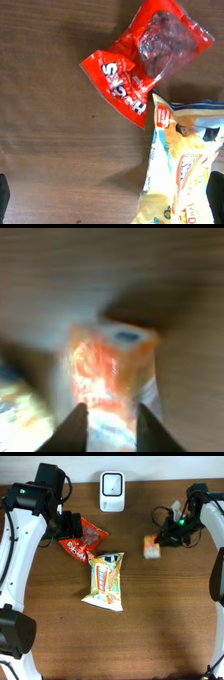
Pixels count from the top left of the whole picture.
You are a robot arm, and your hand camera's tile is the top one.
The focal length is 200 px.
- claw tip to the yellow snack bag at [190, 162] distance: 186 mm
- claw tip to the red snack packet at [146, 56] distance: 192 mm
